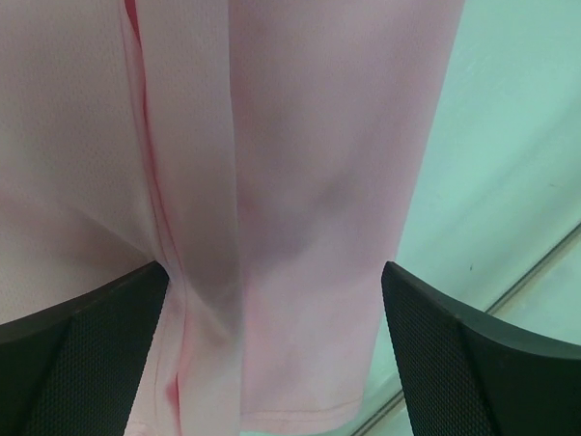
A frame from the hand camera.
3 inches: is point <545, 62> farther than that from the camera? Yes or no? yes
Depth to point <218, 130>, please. Estimated at 13.1 centimeters.
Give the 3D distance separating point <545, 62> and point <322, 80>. It's about 11.1 centimeters.
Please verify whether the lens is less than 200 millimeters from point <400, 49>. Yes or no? yes
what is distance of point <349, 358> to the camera About 22.1 centimeters from the camera.
